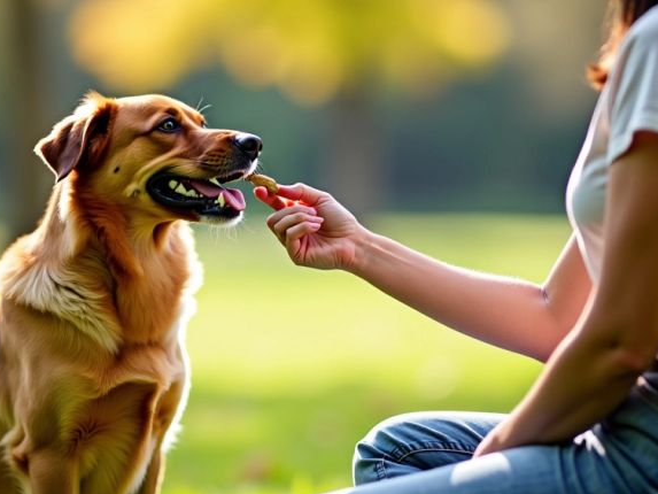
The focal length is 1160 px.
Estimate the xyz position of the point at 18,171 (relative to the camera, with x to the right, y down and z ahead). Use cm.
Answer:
(-435, -105, 1617)

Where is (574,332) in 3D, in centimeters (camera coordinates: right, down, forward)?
(47, 16, 222)

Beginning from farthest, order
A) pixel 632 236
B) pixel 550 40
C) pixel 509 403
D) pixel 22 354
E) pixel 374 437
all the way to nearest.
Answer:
pixel 550 40, pixel 509 403, pixel 22 354, pixel 374 437, pixel 632 236

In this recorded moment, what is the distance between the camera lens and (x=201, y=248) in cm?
2588

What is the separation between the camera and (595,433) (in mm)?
2314

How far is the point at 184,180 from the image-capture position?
12.7 ft

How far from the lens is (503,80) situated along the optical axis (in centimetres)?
4734

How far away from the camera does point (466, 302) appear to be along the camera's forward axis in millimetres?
3087

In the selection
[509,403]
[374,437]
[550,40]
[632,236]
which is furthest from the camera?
[550,40]

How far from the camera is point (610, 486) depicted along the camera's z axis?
2.18 meters

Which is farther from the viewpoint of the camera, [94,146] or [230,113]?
[230,113]

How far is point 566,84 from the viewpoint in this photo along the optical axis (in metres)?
44.9

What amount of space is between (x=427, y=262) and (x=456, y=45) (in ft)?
88.7

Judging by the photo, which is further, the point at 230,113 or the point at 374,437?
the point at 230,113

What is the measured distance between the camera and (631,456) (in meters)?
2.20

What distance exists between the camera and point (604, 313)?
7.06 ft

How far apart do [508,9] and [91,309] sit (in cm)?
4305

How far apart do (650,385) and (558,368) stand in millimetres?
187

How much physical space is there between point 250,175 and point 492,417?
1.25 metres

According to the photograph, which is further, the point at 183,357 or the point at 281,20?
the point at 281,20

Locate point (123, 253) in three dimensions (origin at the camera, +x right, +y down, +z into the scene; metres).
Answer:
(-0.65, 0.02, 3.68)

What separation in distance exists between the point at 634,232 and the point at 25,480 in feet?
6.98

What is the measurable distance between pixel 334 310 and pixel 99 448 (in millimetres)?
9870
